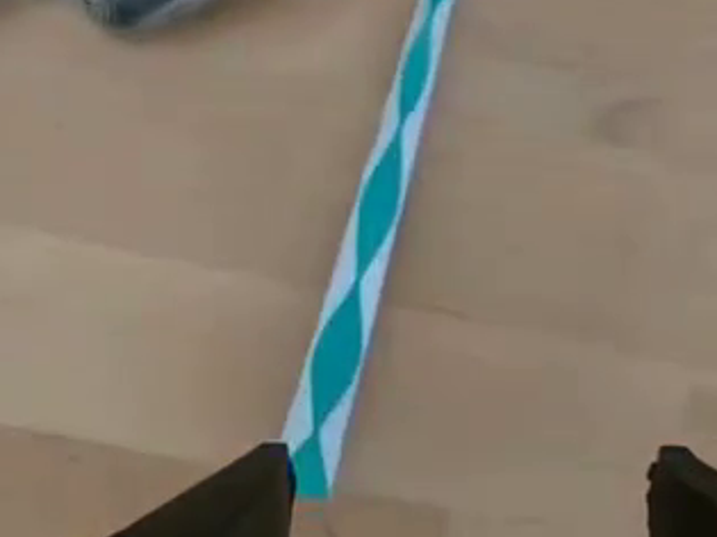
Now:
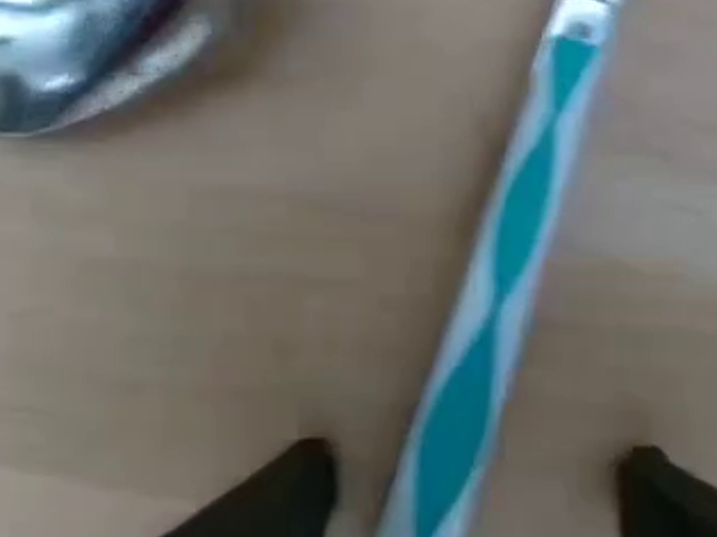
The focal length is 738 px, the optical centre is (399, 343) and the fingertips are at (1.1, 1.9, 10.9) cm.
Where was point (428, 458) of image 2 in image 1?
[363, 214]
